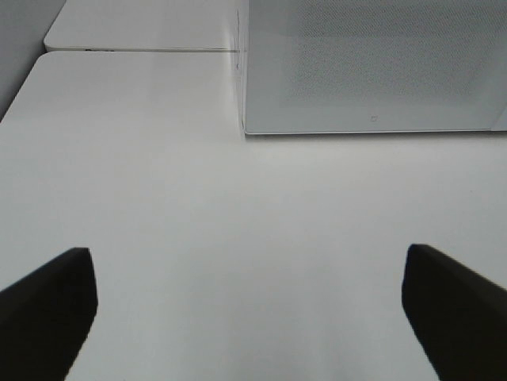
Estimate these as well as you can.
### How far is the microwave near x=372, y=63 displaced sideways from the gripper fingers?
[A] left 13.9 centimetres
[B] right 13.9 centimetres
[B] right 13.9 centimetres

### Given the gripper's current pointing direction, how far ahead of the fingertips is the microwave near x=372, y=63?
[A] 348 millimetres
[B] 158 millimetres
[A] 348 millimetres

